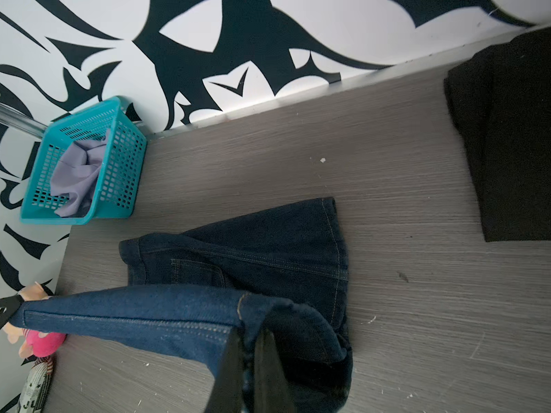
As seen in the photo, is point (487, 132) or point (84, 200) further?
point (84, 200)

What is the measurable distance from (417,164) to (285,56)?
0.247m

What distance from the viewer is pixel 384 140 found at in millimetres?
338

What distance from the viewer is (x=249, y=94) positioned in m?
0.451

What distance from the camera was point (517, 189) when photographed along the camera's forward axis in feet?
0.798

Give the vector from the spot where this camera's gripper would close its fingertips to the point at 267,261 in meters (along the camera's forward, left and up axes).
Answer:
(0.249, 0.003, -0.025)

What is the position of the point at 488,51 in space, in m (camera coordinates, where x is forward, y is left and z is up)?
(0.298, -0.244, 0.168)

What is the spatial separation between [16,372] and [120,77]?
76.6 cm

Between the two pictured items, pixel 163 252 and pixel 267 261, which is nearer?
pixel 267 261

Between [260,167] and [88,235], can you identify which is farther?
[88,235]

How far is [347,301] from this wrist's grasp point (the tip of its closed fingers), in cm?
24.0

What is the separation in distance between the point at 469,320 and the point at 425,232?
0.294 ft

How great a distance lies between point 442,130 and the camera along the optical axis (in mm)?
313

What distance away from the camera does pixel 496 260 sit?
0.864ft

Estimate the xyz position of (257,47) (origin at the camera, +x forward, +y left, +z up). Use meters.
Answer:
(0.362, 0.031, 0.232)

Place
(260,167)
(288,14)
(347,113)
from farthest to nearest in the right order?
1. (260,167)
2. (347,113)
3. (288,14)

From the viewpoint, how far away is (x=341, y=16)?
31.9 centimetres

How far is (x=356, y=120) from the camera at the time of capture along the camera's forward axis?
36.1cm

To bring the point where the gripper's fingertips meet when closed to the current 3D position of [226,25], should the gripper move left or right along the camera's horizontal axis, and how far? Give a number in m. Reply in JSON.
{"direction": "left", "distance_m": 0.062}

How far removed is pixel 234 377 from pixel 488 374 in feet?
0.975

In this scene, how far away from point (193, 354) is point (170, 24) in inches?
16.02

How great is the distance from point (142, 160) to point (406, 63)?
56.0 centimetres

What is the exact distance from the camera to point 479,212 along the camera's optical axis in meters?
0.268

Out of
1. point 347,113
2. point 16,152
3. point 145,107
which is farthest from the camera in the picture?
point 16,152

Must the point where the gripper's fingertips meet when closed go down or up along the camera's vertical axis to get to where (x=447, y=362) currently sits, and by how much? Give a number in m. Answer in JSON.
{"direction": "down", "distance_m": 0.098}

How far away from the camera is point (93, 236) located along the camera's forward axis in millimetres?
557

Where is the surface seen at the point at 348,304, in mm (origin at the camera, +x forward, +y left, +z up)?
(302, -90, -116)
